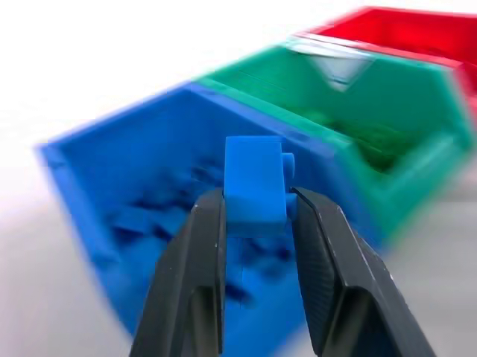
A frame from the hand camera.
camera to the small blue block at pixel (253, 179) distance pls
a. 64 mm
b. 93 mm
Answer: b. 93 mm
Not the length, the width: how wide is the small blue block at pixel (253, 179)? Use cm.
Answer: 1.9 cm
